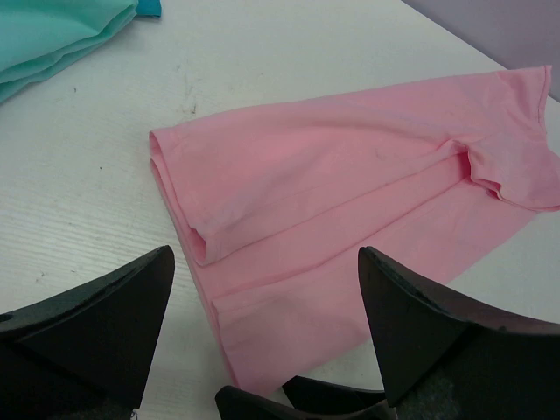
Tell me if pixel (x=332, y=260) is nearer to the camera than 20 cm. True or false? false
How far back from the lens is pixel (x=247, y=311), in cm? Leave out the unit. 29.5
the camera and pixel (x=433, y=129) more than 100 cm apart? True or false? false
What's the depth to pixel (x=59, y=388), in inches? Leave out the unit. 2.8
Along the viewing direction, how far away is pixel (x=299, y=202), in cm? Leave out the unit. 33.8
